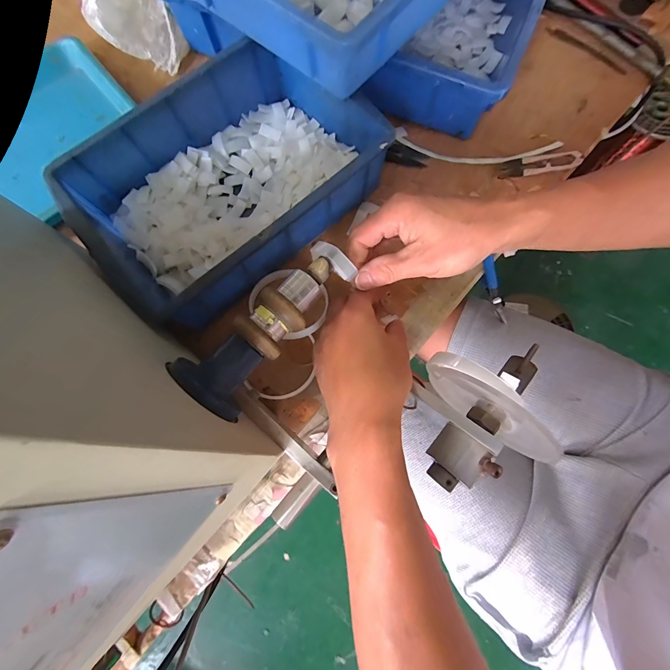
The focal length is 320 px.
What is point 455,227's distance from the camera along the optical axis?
0.755 feet

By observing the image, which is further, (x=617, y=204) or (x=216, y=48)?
(x=216, y=48)

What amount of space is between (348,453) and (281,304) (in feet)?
0.361

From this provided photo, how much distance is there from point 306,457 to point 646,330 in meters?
1.333

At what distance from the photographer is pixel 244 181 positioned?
37.7 cm

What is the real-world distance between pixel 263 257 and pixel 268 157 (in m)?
0.153

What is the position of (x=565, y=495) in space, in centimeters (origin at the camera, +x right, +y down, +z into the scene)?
(24.3, 16.9, 33.5)

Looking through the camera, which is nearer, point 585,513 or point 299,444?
point 299,444

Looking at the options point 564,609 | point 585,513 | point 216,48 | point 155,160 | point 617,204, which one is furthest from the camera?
point 216,48

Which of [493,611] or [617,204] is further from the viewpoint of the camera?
[493,611]

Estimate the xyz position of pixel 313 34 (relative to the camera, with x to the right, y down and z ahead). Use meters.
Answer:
(-0.018, -0.247, 0.261)

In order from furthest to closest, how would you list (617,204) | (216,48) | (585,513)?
(216,48)
(585,513)
(617,204)

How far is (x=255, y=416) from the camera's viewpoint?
268mm

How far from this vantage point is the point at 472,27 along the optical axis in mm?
432

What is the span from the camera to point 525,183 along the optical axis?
383 mm

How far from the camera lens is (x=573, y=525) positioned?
1.041ft

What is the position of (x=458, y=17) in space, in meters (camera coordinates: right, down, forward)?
(0.169, -0.437, 0.437)

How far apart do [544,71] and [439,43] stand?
0.473ft

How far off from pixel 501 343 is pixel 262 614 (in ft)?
3.362

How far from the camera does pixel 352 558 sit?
199mm

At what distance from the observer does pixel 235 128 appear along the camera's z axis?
391 mm

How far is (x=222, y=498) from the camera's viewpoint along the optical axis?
0.190 metres
